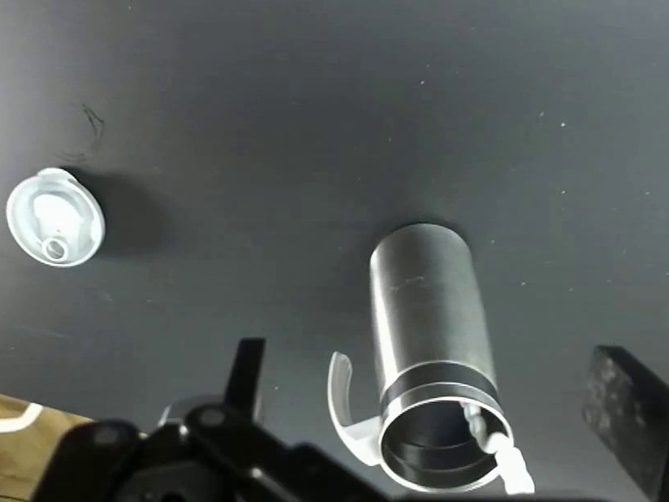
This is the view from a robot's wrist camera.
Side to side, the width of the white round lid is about nine centimetres.
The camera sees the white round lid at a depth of fifty-six centimetres.
